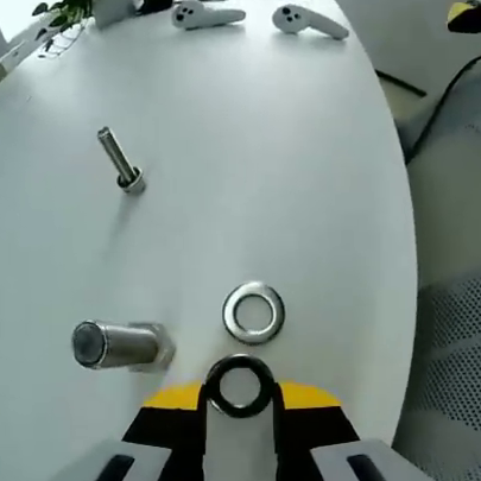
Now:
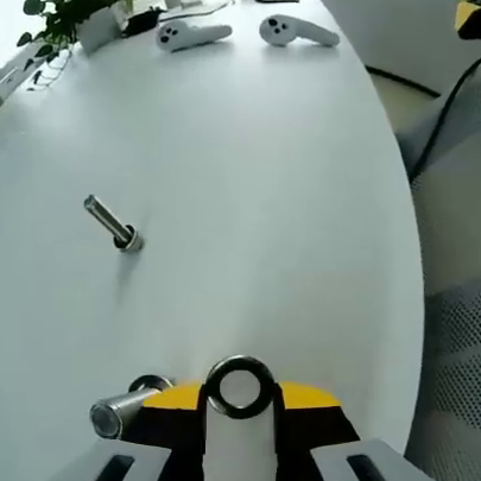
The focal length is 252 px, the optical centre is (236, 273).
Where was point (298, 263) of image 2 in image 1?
[298, 216]
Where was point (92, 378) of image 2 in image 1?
[75, 324]
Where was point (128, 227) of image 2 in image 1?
[134, 168]
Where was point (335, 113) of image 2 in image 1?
[338, 97]
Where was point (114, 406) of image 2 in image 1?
[102, 326]
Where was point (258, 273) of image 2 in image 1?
[259, 222]
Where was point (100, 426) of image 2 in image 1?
[81, 350]
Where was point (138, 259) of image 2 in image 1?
[139, 202]
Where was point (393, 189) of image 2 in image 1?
[390, 166]
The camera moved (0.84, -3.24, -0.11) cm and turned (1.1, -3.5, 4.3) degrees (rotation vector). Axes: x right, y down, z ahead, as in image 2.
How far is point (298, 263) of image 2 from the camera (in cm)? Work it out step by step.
In image 1: (298, 216)
Lens distortion: small
Without the rotation = (298, 216) rotated by (-1.1, 3.5, -4.3) degrees = (310, 215)
Parallax in y = 215 - 263 = -48 px
Pixels from centre = 215 - 273 = -58 px
Depth = (focal length * move down - pixels from centre * move ahead) / parallax = (252 * (-3.24) - (-58) * (-0.11)) / (-48) = (-816.48 - 6.38) / (-48) = -822.86 / (-48) = 17.1 cm
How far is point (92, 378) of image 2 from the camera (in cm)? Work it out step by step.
In image 1: (75, 324)
Lens distortion: too large to triangulate
Depth by eye: about 15.5 cm
